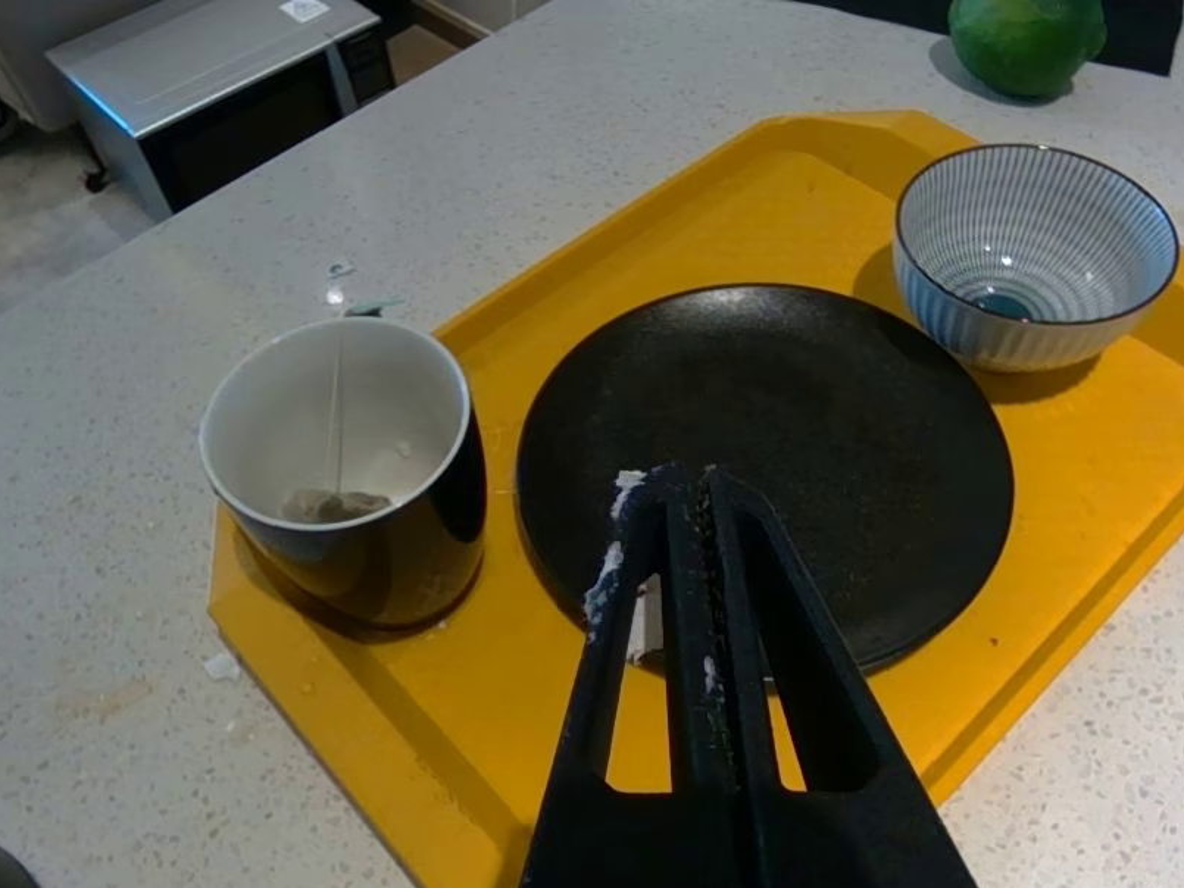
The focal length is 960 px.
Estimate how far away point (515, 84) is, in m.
0.587
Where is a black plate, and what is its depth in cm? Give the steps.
Location: (765, 397)
Edges: (525, 419), (1012, 511)
Size in pixels = sqrt((1012 - 525)^2 + (511 - 419)^2) = 496 px
True size: about 20.4 cm
Depth = focal length * true size / size in pixels = 960 * 20.4 / 496 = 39.5 cm
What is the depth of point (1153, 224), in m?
0.409
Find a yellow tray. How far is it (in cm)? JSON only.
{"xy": [1147, 425], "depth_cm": 42.2}
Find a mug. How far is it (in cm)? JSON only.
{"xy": [344, 468], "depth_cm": 37.2}
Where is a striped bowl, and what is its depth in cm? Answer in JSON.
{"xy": [1031, 253], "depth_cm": 45.4}
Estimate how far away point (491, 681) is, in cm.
36.9
